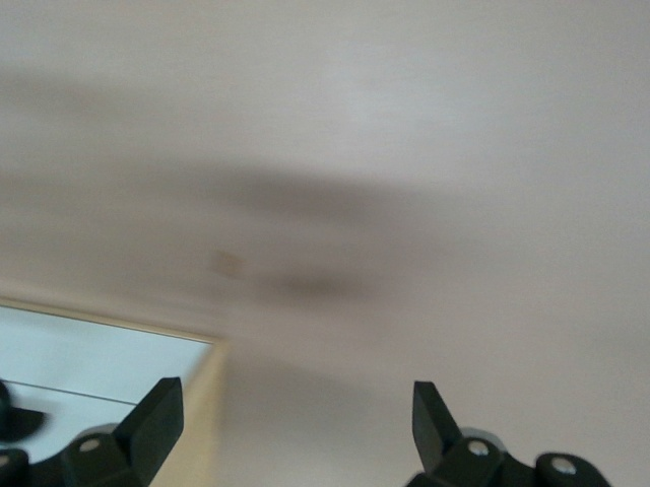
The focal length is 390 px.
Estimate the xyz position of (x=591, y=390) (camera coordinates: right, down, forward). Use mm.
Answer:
(266, 146, 392)

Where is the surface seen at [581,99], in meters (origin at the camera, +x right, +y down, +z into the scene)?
(0.210, -0.120, 0.322)

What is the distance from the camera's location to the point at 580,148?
13.08 inches

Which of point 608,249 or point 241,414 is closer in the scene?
point 608,249

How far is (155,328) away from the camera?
1.306 feet

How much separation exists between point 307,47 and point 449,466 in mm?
319

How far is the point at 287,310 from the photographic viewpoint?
38.8cm

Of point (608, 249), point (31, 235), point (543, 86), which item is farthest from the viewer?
point (31, 235)

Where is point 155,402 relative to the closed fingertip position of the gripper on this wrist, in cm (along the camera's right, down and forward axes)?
(-4.6, -0.8, -3.5)

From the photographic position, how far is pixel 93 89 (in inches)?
13.50

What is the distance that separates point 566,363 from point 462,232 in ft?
0.57

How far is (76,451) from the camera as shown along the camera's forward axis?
0.332 feet

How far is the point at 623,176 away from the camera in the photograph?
336 mm

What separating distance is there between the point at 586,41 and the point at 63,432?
1.600 ft

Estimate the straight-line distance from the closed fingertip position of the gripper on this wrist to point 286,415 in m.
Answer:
0.29

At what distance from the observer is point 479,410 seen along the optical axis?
40.5cm

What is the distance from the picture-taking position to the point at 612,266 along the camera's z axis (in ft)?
1.17

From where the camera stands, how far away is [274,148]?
1.140 ft

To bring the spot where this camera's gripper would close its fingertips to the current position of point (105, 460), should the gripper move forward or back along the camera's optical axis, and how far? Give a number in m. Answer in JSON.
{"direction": "back", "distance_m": 0.064}

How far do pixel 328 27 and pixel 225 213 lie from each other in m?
0.18

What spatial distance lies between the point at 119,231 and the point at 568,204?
41.5cm

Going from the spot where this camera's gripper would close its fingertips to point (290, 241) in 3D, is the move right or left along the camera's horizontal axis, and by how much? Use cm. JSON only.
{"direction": "left", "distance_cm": 2.3}

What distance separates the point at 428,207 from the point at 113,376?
0.992ft

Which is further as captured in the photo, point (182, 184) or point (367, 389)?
point (367, 389)

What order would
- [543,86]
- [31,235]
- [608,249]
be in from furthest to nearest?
[31,235] > [608,249] > [543,86]

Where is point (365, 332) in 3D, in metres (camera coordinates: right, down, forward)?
(0.037, 0.086, 0.389)
